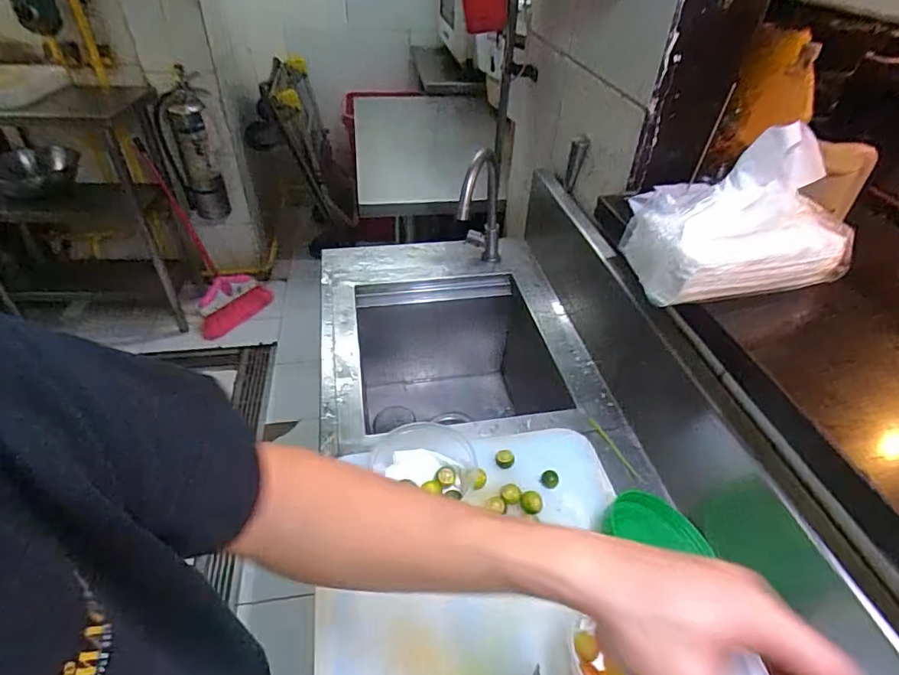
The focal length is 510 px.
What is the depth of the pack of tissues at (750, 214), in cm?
53.3
